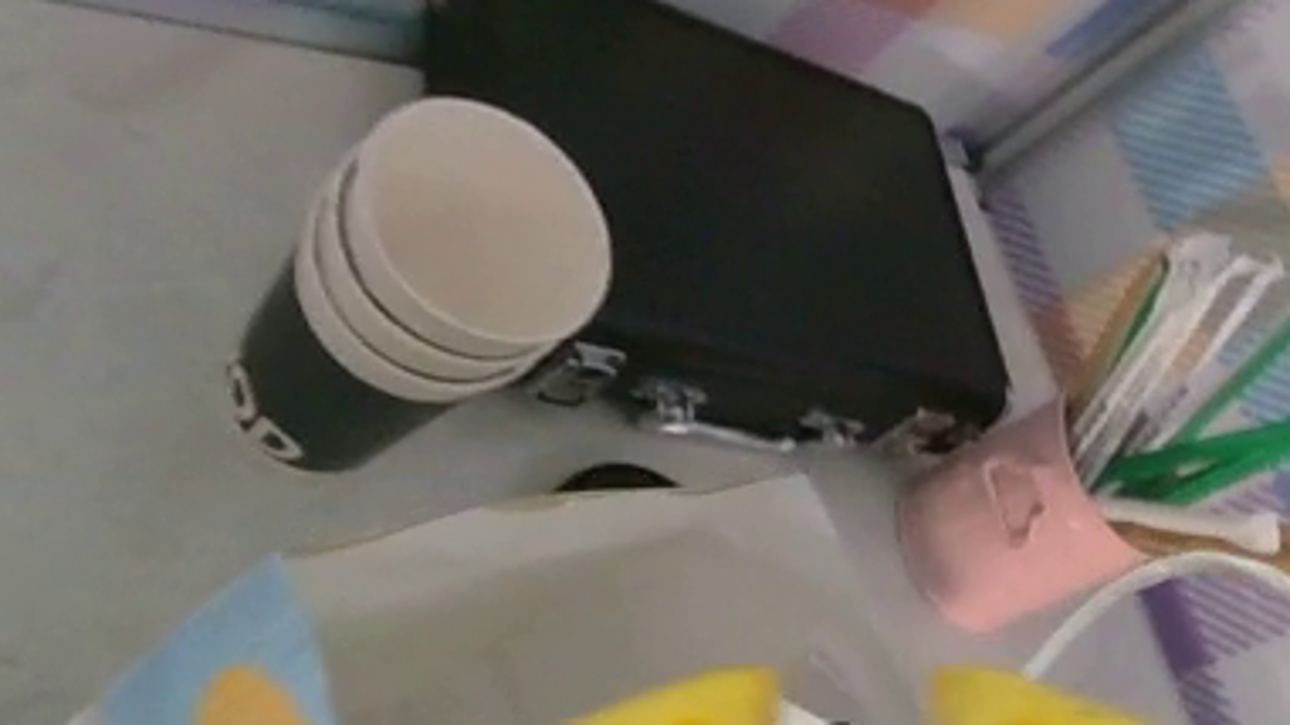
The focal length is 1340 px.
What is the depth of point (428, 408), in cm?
43.9
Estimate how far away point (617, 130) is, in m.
0.60
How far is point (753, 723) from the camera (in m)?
0.08
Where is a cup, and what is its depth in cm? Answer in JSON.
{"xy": [1003, 526], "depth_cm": 63.8}
